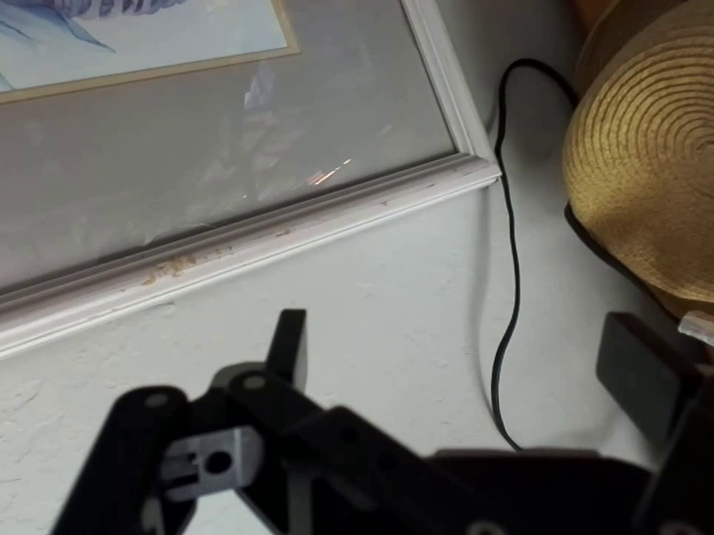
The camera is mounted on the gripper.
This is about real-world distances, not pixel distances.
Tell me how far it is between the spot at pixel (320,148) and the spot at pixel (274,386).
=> In the real scene, the spot at pixel (320,148) and the spot at pixel (274,386) are separated by 0.260 m, point to point.
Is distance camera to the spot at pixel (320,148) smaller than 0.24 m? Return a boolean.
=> false
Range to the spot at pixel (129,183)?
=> The estimated depth of the spot at pixel (129,183) from the camera is 0.297 m.
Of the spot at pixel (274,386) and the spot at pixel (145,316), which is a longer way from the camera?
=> Of the pair the spot at pixel (274,386) and the spot at pixel (145,316), the one farther out is the spot at pixel (145,316).
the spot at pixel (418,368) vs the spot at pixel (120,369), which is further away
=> Out of the spot at pixel (418,368) and the spot at pixel (120,369), the one further from the camera is the spot at pixel (418,368).
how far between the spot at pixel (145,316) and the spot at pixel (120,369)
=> The vector from the spot at pixel (145,316) to the spot at pixel (120,369) has a length of 0.031 m.
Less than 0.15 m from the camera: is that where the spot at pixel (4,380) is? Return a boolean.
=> false
